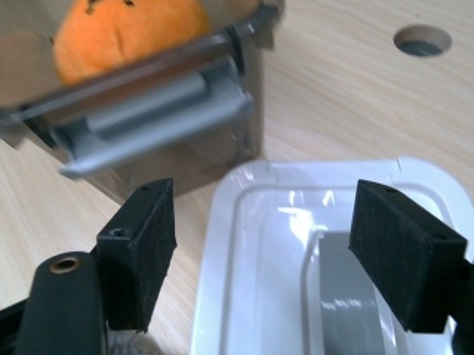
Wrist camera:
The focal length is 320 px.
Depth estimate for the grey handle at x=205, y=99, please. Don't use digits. Fifteen centimetres.
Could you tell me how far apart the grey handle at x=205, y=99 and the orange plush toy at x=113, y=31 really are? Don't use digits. Ten centimetres.
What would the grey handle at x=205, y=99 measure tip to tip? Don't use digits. Nine centimetres.
